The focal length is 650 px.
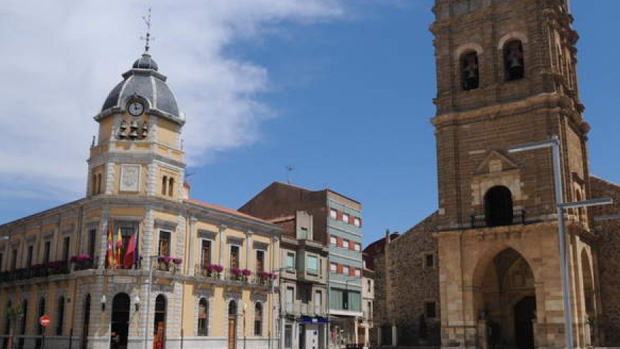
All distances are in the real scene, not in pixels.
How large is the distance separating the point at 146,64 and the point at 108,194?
9578 mm

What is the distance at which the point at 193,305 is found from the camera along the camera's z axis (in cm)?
4174

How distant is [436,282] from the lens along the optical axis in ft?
132

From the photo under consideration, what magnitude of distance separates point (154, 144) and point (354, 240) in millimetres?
26205

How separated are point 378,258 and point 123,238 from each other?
18164mm

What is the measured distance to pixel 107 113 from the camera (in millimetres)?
41444

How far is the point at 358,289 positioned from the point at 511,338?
25347 millimetres

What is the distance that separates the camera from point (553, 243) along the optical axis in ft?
106

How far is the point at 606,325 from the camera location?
36.3m

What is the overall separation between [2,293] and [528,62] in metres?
41.0

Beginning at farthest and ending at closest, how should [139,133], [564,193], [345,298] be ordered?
[345,298] > [139,133] > [564,193]

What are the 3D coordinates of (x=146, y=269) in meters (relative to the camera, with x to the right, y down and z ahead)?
(-9.65, 5.58, 38.84)

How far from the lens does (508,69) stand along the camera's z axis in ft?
122

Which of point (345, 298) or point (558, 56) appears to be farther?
point (345, 298)

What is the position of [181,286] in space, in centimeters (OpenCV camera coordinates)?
(-798, 698, 4095)

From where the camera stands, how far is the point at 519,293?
37091 millimetres

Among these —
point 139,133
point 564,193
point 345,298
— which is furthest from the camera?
point 345,298

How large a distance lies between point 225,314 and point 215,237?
515 cm

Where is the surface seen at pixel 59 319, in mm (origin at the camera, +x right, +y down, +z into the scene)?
(-15708, 9073, 41394)

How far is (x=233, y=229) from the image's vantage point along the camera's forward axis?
45963 mm

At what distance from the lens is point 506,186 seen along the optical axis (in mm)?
34734
